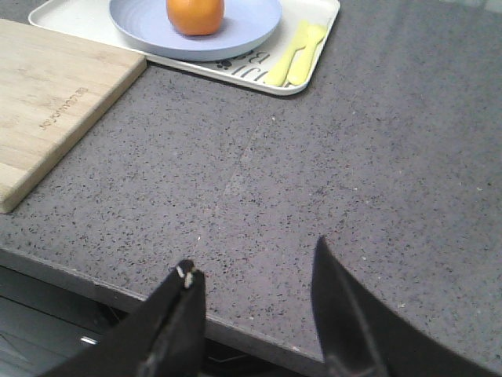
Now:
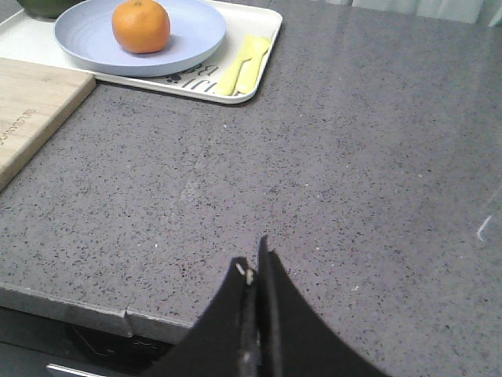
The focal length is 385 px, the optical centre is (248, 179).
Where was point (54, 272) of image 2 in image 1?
[99, 256]
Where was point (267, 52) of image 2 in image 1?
[321, 41]
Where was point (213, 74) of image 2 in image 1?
[264, 61]
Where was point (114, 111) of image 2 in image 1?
[163, 95]
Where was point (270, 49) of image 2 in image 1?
[325, 39]
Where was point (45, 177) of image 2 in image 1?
[94, 159]
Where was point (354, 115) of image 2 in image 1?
[410, 117]
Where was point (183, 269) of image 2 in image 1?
[225, 265]
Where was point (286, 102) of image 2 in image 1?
[339, 97]
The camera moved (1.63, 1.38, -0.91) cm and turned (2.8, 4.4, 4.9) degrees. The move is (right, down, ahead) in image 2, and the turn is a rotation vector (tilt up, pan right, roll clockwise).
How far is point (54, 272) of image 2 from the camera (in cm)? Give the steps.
In image 1: (99, 256)
Lens distortion: small
With the camera's turn undone = (99, 256) rotated by (-2.8, -4.4, -4.9) degrees = (70, 293)
Shift in y = 293 − 272 = 21 px
Pixels from centre = 293 − 179 = 114 px
Depth = (focal length × move down − pixels from centre × move ahead) / shift = (385 × 1.38 − 114 × (-0.91)) / 21 = (531.3 − (-103.74)) / 21 = 635.04 / 21 = 30.2 cm
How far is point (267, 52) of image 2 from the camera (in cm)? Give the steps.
In image 1: (321, 41)
Lens distortion: small
With the camera's turn undone = (321, 41) rotated by (-2.8, -4.4, -4.9) degrees = (279, 59)
Shift in x = 279 − 267 = 12 px
Pixels from centre = 279 − 248 = 31 px
Depth = (focal length × move right − pixels from centre × move ahead) / shift = (385 × 1.63 − 31 × (-0.91)) / 12 = (627.55 − (-28.21)) / 12 = 655.76 / 12 = 54.6 cm
